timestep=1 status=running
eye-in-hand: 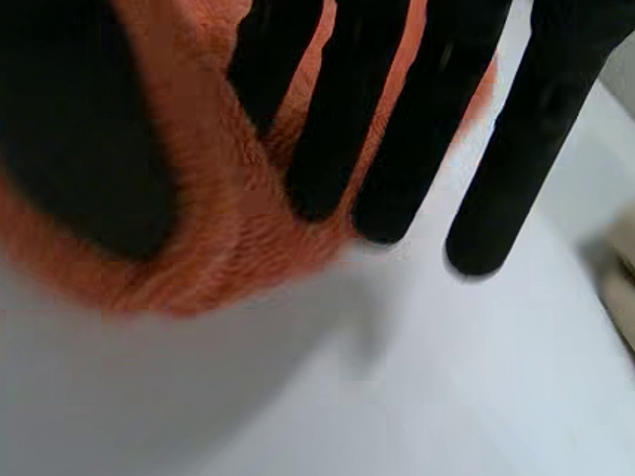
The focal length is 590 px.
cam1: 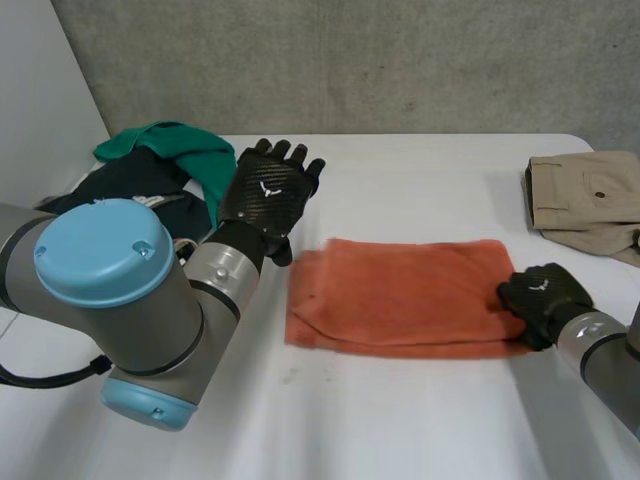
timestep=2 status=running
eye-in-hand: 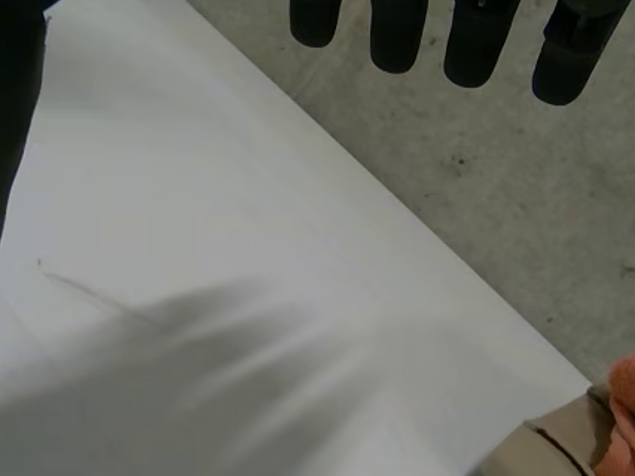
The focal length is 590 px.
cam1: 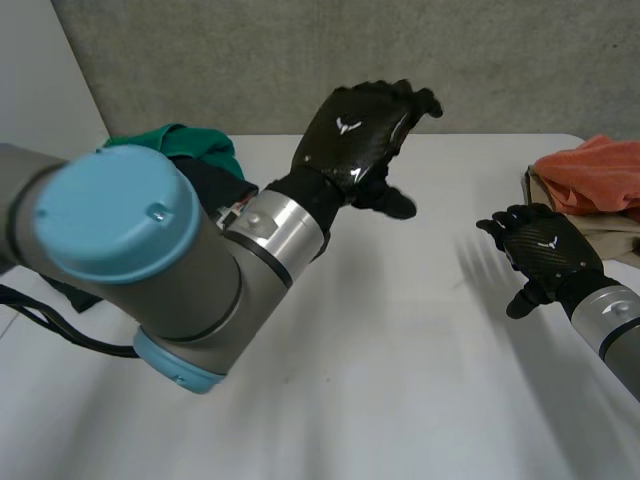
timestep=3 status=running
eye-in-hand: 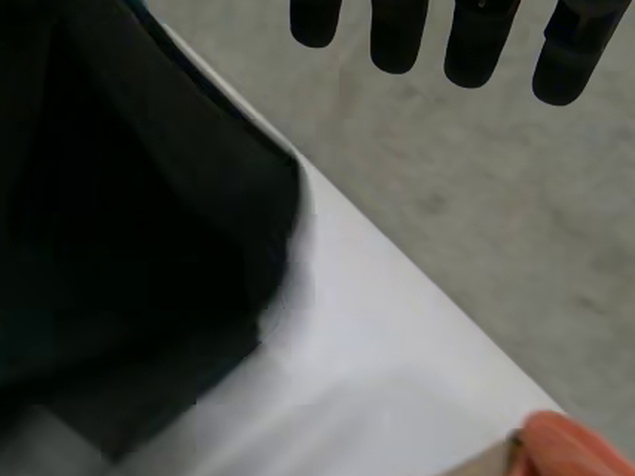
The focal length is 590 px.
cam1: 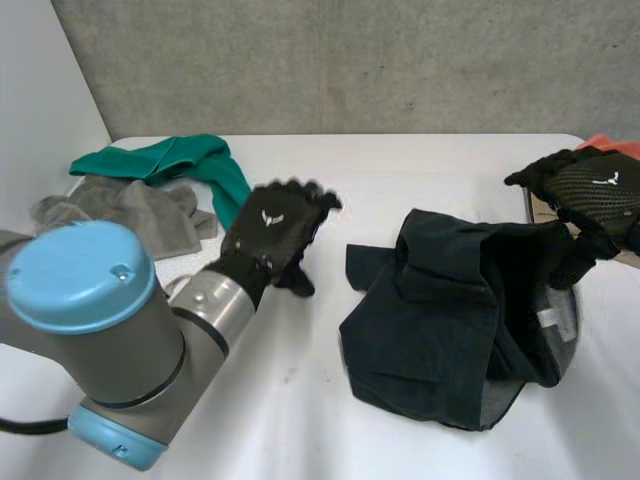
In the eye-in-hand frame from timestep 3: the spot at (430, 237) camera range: 73.5 centimeters
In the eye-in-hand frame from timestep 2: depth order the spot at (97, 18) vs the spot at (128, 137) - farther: The spot at (97, 18)
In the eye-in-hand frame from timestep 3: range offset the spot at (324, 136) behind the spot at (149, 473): 49.3 centimeters
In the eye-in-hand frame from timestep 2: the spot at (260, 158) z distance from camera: 46.4 centimeters
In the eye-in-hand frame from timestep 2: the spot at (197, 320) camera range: 24.3 centimeters
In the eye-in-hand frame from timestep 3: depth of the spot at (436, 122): 71.4 centimeters
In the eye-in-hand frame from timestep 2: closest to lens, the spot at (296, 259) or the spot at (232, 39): The spot at (296, 259)
